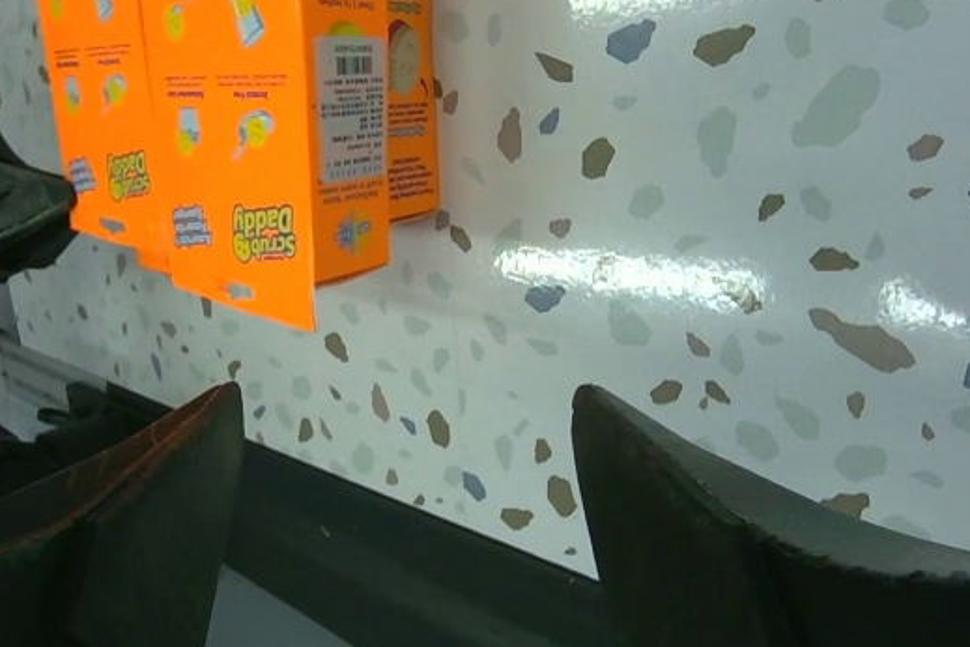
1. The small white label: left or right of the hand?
left
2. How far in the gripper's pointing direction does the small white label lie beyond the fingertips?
approx. 5.8 inches
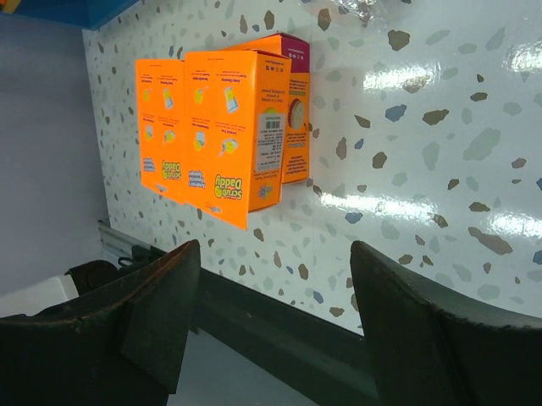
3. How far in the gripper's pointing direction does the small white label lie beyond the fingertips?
approx. 6.1 inches
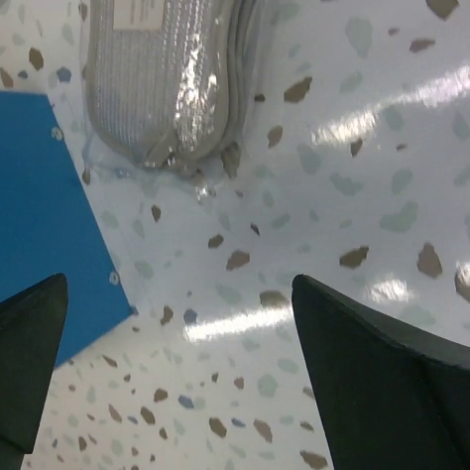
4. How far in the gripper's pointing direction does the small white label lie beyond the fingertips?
approx. 5.5 inches
